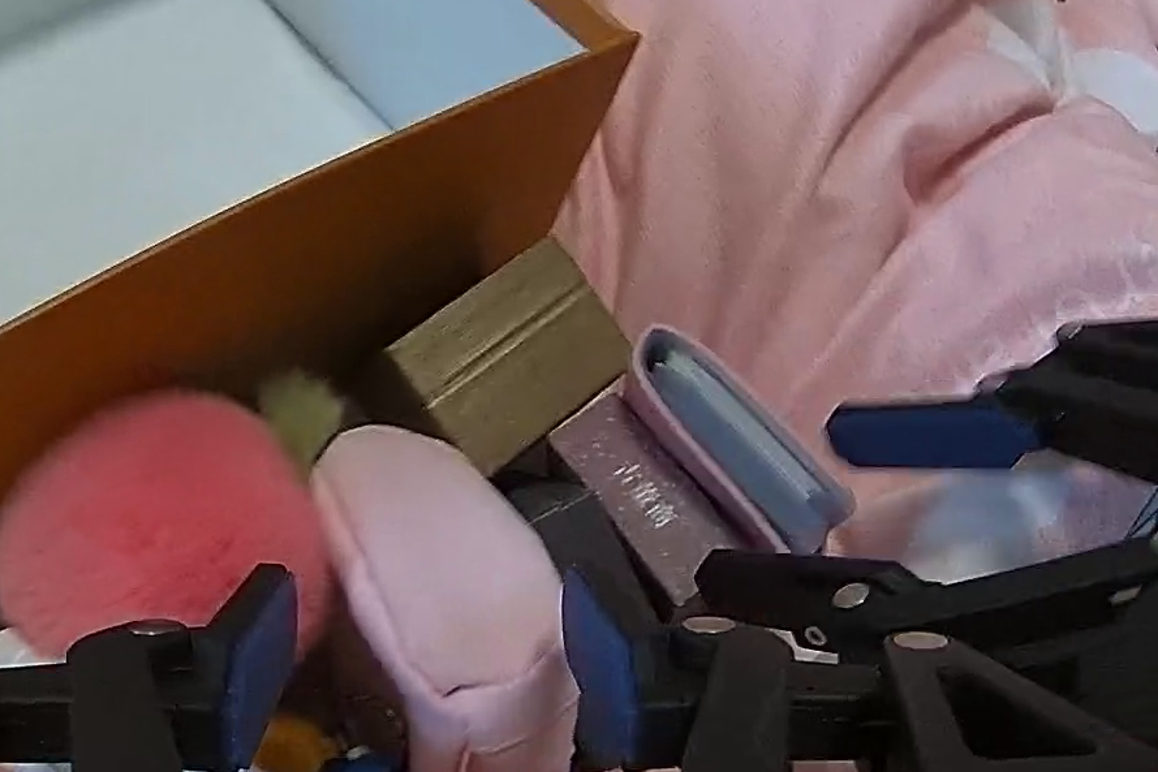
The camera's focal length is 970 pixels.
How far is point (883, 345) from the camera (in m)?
0.290
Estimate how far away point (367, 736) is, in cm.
19.8
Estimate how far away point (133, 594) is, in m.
0.191
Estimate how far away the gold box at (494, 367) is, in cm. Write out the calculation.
Real span ≈ 4.2 cm
Endpoints: (449, 303), (544, 437)
Span in the image = √((544 − 449)² + (437 − 303)²) = 164 px
Distance from the camera = focal length × real span ÷ span in the image = 970 × 4.2 ÷ 164 = 24.8 cm
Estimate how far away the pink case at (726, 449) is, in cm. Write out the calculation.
Real span ≈ 2.4 cm
Endpoints: (696, 479), (767, 410)
Span in the image = √((767 − 696)² + (479 − 410)²) = 99 px
Distance from the camera = focal length × real span ÷ span in the image = 970 × 2.4 ÷ 99 = 23.5 cm
